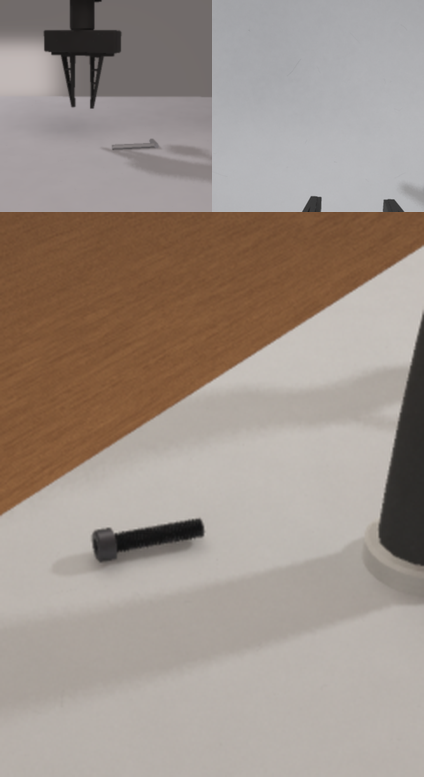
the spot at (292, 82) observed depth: 17.3 cm
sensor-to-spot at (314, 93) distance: 17.3 cm
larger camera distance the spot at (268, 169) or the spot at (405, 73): The spot at (268, 169)
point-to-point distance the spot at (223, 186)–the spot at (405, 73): 17.7 cm
